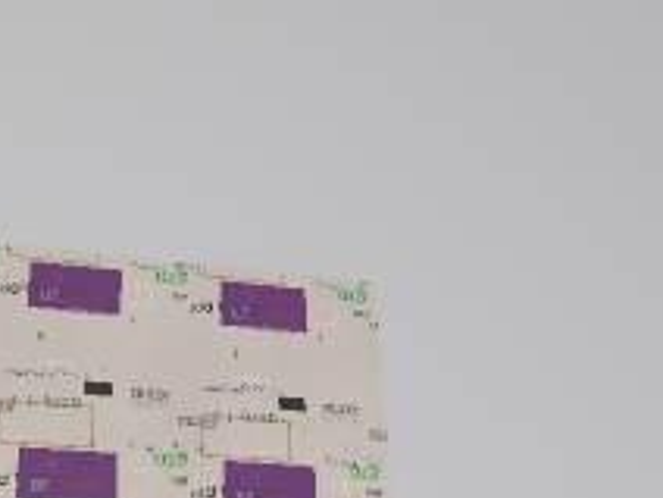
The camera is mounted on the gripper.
**Tell me if the spot at pixel (120, 79) is nearer to the camera than 300 mm.
a: No
b: Yes**
a

**The spot at pixel (333, 23) to the spot at pixel (342, 79), how far? A rough figure will do.**
22 mm

**From where this photo was taken, how far away is the spot at pixel (342, 79)?
a: 786 mm
b: 463 mm
c: 2266 mm
d: 1334 mm**
b

**distance from the spot at pixel (176, 155) to the spot at pixel (120, 79)?
a: 30 mm
b: 15 mm
c: 4 mm
d: 8 mm**
a

**please estimate depth for the spot at pixel (333, 23)
a: 907 mm
b: 473 mm**
b

